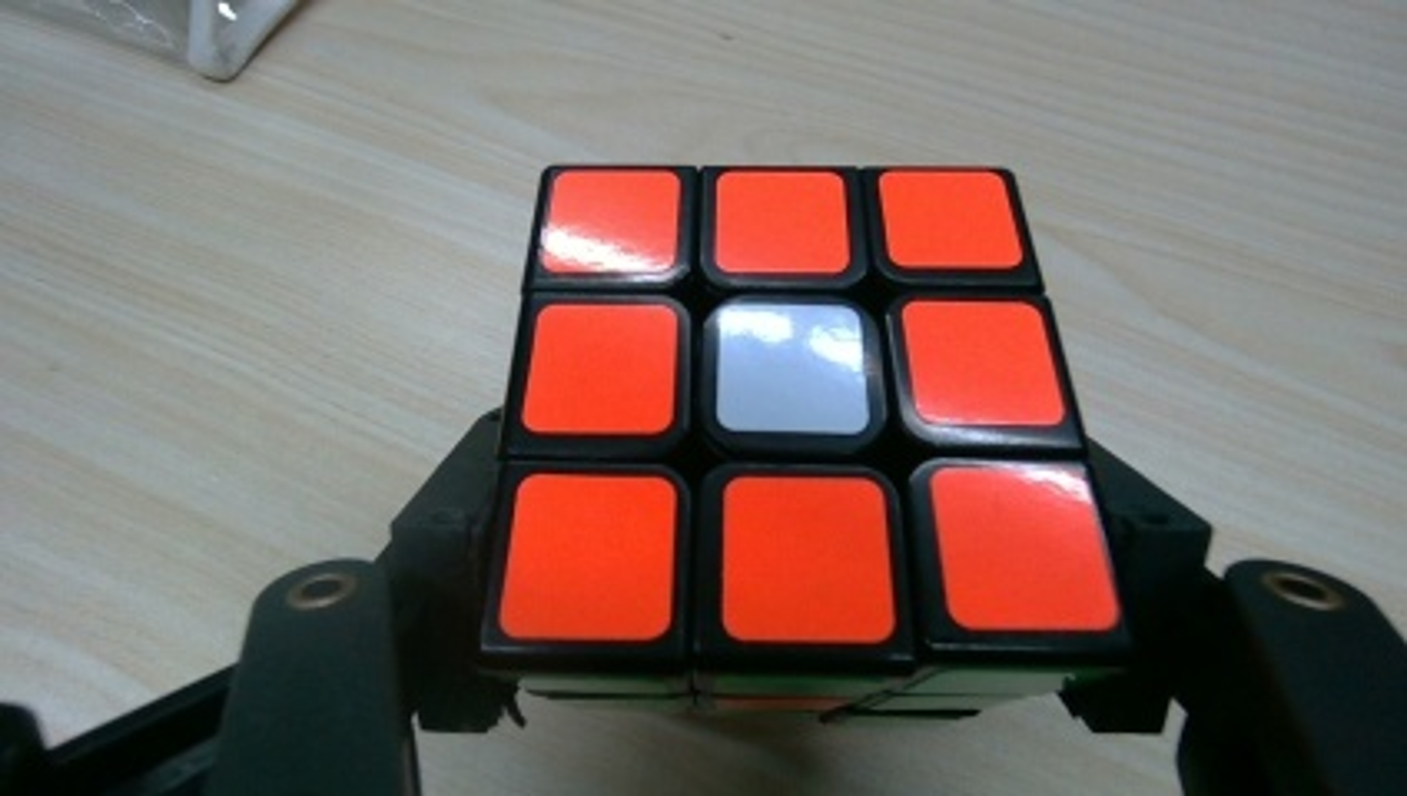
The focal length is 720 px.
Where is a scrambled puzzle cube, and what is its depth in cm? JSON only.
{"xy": [798, 525], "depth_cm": 6.3}
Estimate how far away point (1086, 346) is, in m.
0.17
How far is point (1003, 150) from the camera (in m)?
0.21
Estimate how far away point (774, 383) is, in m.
0.07
